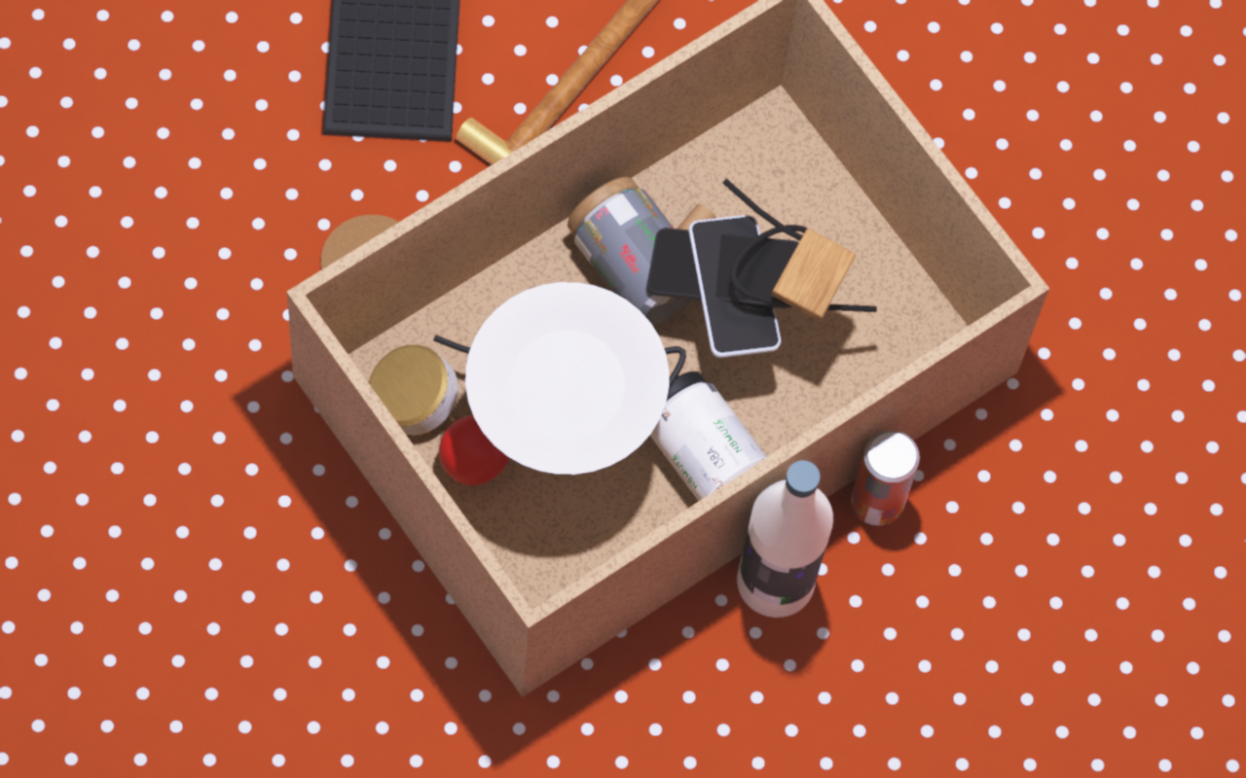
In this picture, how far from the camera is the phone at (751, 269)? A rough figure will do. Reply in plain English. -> It's roughly 13 ft from the lens.
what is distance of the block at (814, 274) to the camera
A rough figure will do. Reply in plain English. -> Around 13 ft.
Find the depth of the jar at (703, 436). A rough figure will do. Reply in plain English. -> The jar at (703, 436) sits about 13 ft away.
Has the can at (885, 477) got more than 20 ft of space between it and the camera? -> nope
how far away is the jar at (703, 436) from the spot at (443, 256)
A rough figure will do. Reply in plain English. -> roughly 1 ft
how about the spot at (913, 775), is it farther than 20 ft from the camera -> nope
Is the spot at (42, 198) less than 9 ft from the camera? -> nope
